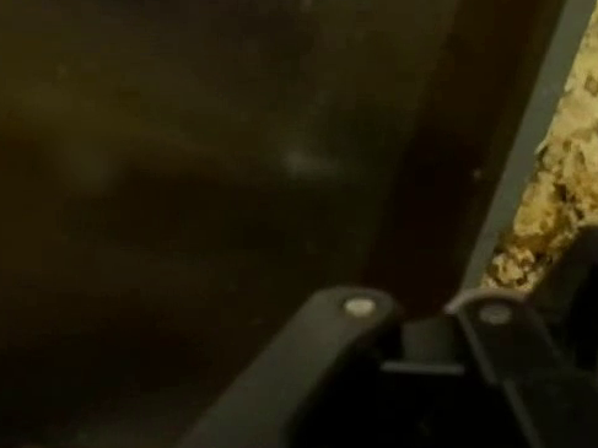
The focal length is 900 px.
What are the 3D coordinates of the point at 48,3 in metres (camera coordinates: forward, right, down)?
(0.257, -0.066, -0.060)

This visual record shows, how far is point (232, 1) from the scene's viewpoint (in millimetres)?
258

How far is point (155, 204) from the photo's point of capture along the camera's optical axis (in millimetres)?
278

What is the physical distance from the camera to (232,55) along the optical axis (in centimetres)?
26.3

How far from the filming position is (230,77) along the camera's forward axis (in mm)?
266

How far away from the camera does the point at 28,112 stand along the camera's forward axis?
26.7 cm

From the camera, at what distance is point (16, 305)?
286 mm

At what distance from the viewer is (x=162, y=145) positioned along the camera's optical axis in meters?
0.272

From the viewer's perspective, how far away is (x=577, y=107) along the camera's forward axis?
0.316 meters

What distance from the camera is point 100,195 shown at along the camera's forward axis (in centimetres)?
27.6
